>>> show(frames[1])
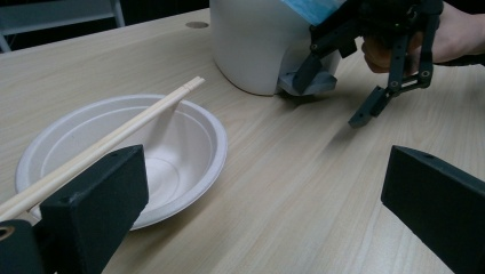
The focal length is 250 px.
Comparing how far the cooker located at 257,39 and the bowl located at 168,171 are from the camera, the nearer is the bowl.
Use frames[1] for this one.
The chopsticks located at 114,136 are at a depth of 6.7 inches.
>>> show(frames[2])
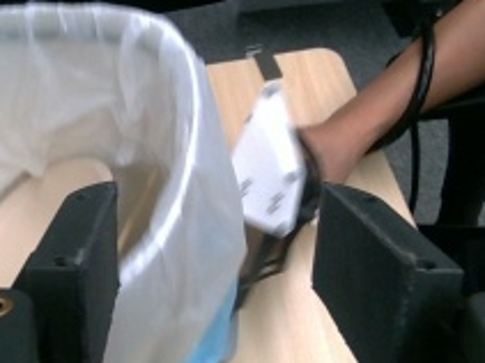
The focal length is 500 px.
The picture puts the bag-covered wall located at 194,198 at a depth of 8.1 inches.
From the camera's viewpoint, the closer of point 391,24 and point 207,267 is point 207,267.
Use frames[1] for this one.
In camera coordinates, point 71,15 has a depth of 59.5 inches.
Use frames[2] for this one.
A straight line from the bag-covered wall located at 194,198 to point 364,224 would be 4.9 inches long.
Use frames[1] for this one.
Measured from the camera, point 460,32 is 9.6 inches away.
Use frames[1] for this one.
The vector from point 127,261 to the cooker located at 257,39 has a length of 10.0 inches.
